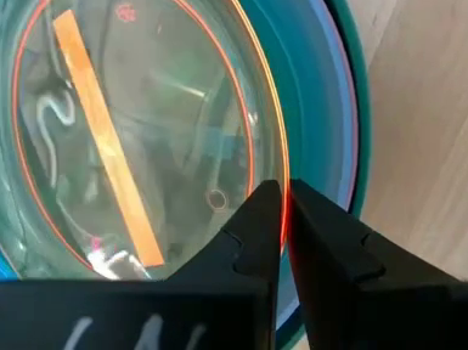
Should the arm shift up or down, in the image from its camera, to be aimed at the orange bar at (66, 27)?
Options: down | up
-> up
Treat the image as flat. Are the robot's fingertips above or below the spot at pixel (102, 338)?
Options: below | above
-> above
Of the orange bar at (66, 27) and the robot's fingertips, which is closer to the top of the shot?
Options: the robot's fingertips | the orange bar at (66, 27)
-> the orange bar at (66, 27)
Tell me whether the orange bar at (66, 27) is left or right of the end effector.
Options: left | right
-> left
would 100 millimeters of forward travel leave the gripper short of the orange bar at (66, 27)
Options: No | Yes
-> No
